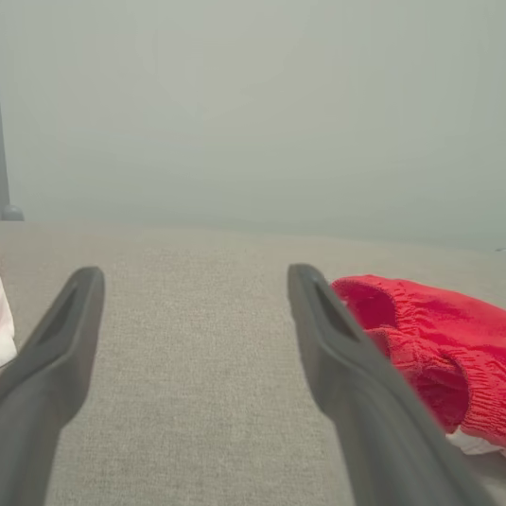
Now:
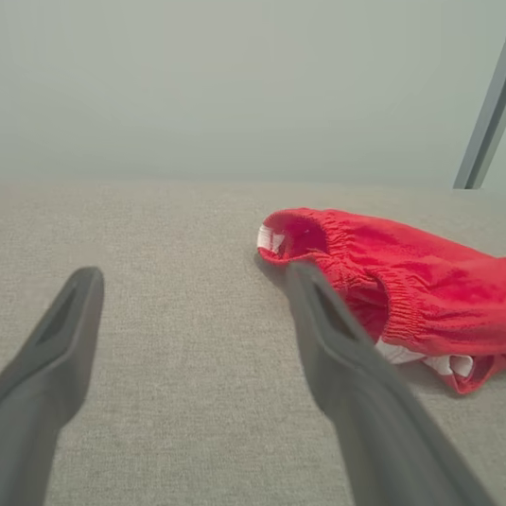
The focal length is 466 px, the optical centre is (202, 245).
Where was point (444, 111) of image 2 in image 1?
[500, 169]
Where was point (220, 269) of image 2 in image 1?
[281, 333]
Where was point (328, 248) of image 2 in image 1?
[398, 322]
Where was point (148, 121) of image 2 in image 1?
[199, 167]
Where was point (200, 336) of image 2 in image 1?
[264, 407]
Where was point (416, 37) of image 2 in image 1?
[474, 95]
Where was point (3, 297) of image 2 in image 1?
hidden
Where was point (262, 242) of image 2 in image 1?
hidden
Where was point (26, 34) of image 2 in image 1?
[89, 81]
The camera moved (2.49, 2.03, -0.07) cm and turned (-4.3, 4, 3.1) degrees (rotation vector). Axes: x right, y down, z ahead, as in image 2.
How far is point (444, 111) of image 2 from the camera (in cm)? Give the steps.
Same point in image 1: (500, 169)
Lens distortion: too large to triangulate
Estimated depth ~ 85.3 cm
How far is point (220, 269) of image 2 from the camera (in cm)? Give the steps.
Same point in image 1: (281, 333)
Lens distortion: small
With the camera's turn undone = (281, 333) rotated by (4.3, -4, -3.1) degrees = (251, 293)
Shift in x = 251 - 220 = 31 px
Pixels from centre = 251 - 202 = 49 px
Depth = (focal length * move right - pixels from centre * move ahead) / shift = (466 * 2.49 - 49 * (-0.07)) / 31 = (1160.34 - (-3.43)) / 31 = 1163.77 / 31 = 37.5 cm
